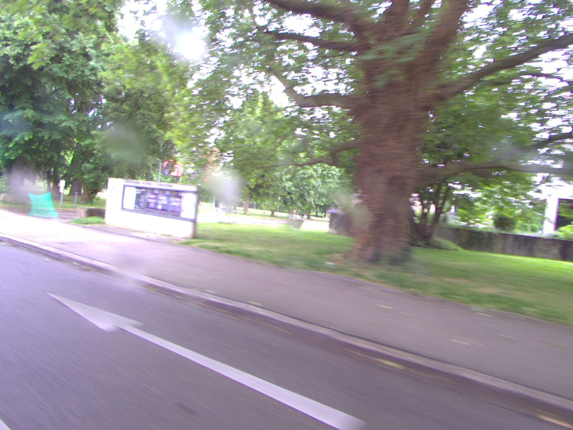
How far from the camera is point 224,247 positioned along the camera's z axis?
1054 centimetres

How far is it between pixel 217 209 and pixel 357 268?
24.3m

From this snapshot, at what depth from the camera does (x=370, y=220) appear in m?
8.82

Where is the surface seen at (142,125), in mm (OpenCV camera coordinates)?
(-9002, -5406, 22920)

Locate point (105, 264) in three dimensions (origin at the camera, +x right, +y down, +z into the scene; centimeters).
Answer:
(-387, 102, 775)

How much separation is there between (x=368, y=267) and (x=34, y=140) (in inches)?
920

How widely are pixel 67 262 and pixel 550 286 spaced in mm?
12466

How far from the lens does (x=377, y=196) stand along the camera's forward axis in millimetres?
8246

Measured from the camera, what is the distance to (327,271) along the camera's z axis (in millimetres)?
8233

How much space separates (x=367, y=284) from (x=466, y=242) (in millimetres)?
17847

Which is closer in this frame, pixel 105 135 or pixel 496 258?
pixel 496 258

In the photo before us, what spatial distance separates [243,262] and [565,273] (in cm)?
1296

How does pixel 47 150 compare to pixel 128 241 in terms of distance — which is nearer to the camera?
pixel 128 241

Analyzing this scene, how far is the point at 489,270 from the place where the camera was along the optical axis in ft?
39.1

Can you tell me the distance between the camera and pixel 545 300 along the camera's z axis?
693cm

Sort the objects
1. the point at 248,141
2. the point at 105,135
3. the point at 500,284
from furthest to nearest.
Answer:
the point at 105,135 > the point at 248,141 > the point at 500,284

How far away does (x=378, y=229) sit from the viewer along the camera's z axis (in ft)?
30.0

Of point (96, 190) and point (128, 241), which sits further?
point (96, 190)

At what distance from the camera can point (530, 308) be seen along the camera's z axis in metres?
6.22

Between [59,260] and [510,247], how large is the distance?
75.5 feet

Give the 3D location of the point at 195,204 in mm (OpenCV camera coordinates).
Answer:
(-3045, -348, 12106)

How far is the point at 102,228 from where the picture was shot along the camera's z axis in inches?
547

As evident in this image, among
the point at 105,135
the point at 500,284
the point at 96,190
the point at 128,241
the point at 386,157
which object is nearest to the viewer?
the point at 386,157
